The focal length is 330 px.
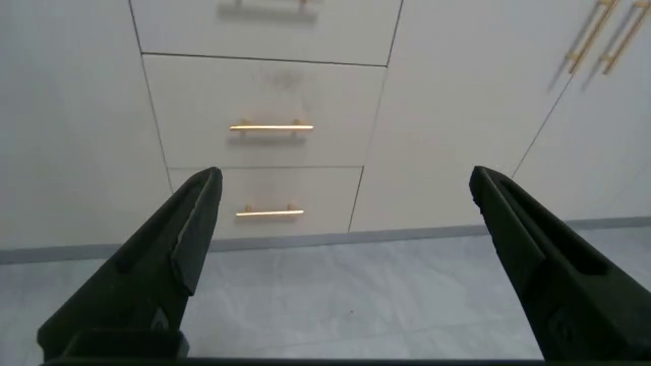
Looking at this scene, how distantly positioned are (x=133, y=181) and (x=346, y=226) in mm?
525

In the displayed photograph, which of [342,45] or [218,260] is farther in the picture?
[218,260]

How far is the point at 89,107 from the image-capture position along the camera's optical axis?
0.545 metres

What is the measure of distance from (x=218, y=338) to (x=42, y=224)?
1.475ft

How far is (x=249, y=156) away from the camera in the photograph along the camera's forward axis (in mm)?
686

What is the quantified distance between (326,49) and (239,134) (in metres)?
0.231

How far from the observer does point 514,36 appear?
611 mm

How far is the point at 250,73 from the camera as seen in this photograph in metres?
0.572

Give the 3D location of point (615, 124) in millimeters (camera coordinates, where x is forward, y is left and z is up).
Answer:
(834, -742, 150)

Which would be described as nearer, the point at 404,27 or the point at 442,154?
the point at 404,27

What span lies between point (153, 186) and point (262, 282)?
0.348m

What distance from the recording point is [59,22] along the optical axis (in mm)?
458

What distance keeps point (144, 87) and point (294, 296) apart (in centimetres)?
56.8

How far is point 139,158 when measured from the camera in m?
0.626

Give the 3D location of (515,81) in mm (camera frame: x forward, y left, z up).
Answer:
(685, -398, 211)

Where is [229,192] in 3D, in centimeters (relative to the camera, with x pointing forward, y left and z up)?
(74.7, 21.2, -2.1)

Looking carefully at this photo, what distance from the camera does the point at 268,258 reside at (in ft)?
2.869

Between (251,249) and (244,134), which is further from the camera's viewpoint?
(251,249)

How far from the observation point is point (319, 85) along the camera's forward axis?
609 millimetres

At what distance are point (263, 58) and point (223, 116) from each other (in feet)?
0.444

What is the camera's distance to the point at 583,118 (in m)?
0.797
